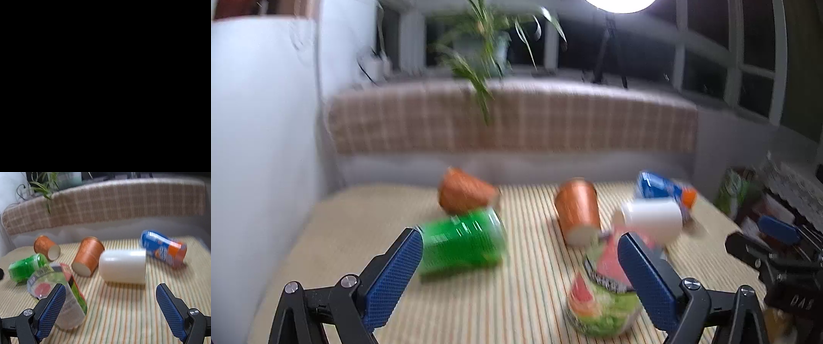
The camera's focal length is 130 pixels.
Input: Of the striped tablecloth located at (124, 321) and the checked cushion located at (104, 204), which one is farther from the camera?
Output: The checked cushion
Input: At what distance from the camera does the white cup located at (123, 266) appear? Round it.
Output: 25 cm
Input: Depth to the spot at (126, 272), please. Round it.
Output: 25 cm
